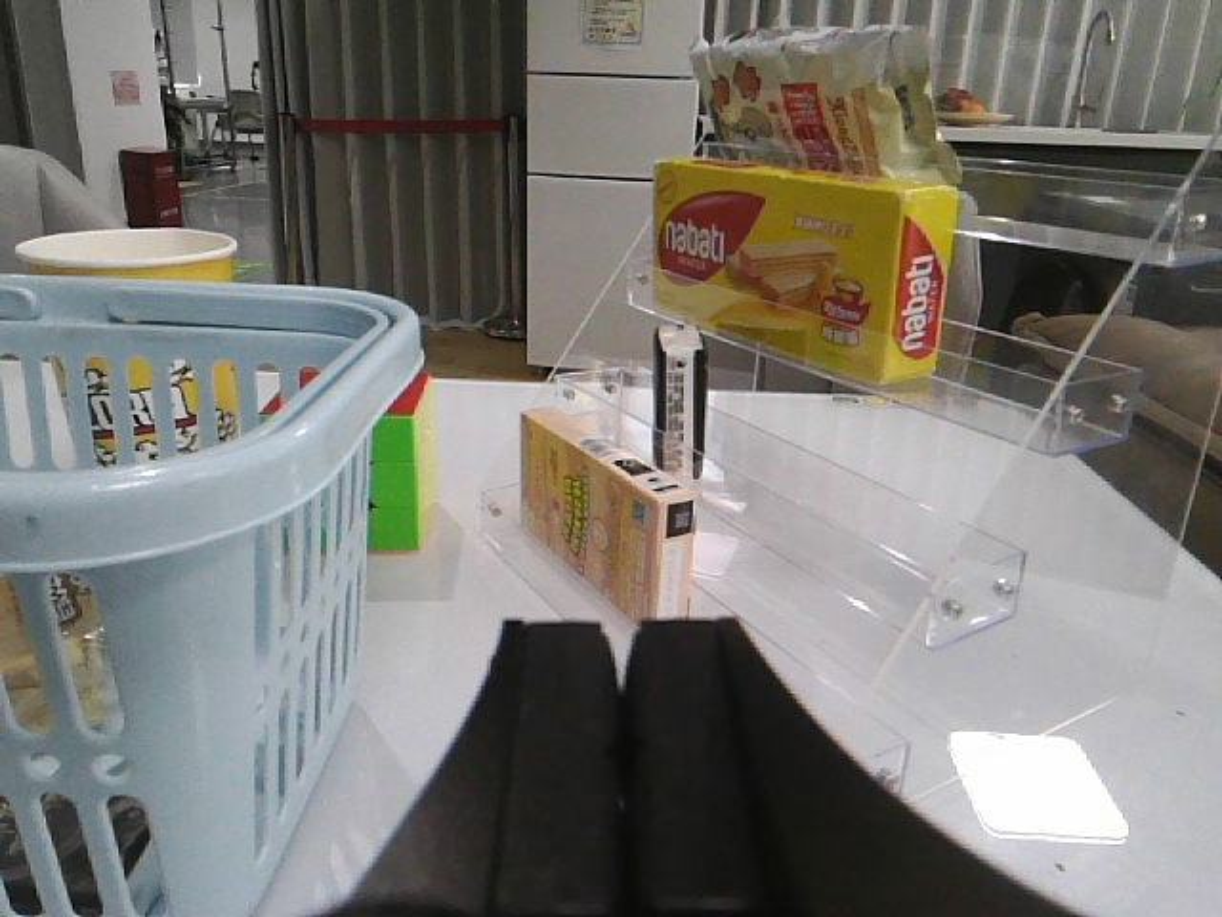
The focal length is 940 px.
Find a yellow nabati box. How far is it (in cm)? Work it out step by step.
Position in the image: (816, 266)
Opposite edges: (788, 353), (808, 171)
Apparent size = √((808 − 788)² + (353 − 171)²) = 183 px
Real size ≈ 9.2 cm
Depth = focal length × real size ÷ apparent size = 940 × 9.2 ÷ 183 = 47.3 cm
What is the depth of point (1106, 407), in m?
0.38
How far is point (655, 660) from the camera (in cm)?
10.4
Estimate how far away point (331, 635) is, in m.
0.37
